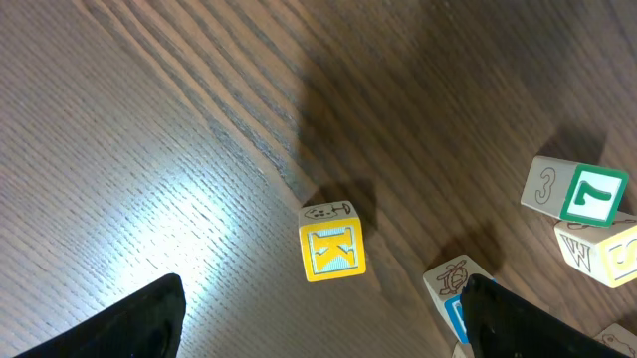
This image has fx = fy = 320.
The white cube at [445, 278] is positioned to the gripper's right.
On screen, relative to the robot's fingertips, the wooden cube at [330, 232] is higher.
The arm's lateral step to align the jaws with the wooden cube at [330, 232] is 0.6cm right.
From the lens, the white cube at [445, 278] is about 18.3cm away.
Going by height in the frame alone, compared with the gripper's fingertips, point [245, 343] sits lower.
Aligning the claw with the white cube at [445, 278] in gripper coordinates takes 7.1cm right and 5.9cm down.
